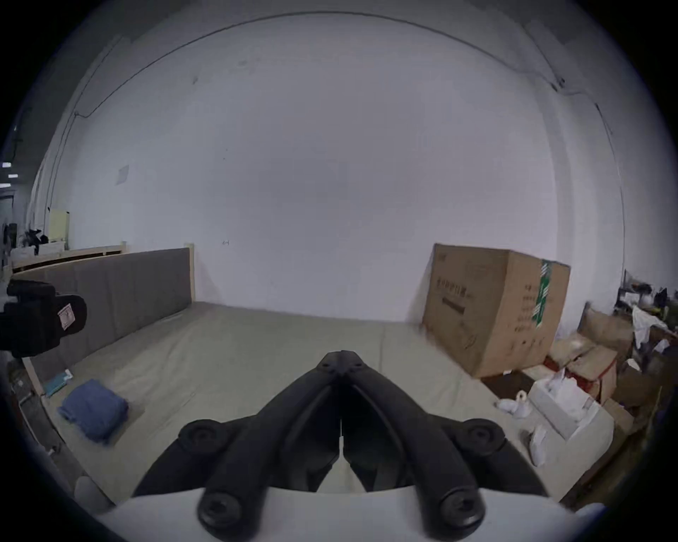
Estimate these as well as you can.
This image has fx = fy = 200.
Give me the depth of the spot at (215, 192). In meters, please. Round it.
1.04 meters
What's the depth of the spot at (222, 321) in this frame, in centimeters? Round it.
89 centimeters
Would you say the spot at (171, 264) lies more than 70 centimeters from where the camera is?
yes
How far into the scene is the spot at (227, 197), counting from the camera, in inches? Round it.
41 inches
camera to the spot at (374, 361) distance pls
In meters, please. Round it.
0.72 meters
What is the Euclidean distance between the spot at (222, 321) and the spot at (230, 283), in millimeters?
307 millimeters
